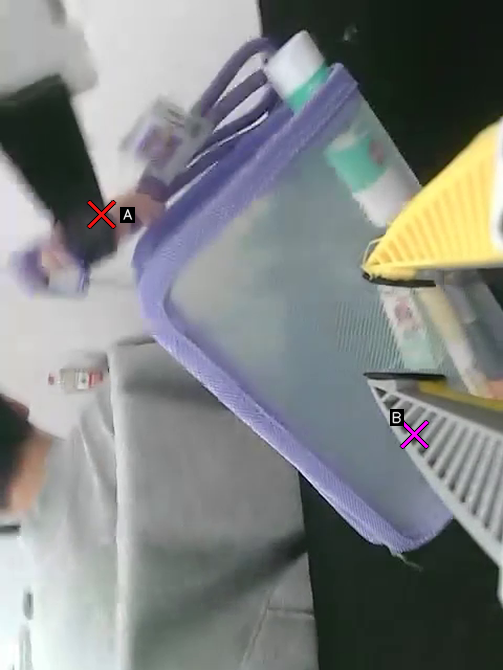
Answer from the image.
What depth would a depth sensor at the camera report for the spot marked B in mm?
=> ~100 mm.
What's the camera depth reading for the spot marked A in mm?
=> ~180 mm.
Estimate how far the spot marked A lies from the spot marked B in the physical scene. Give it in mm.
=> ~138 mm.
